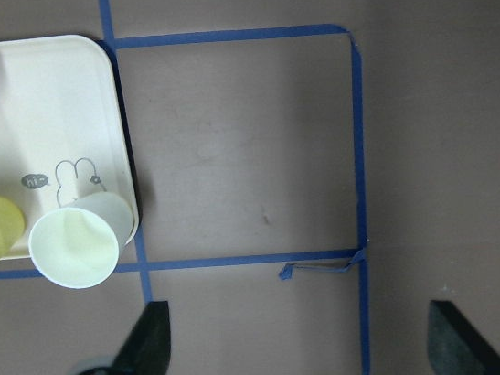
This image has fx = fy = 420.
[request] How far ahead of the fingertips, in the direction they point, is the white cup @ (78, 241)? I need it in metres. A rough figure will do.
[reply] 0.27
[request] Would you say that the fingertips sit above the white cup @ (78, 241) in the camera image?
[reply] no
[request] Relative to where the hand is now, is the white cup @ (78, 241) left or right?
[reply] left
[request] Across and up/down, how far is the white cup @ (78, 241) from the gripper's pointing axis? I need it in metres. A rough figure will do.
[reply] 0.21 left and 0.06 down
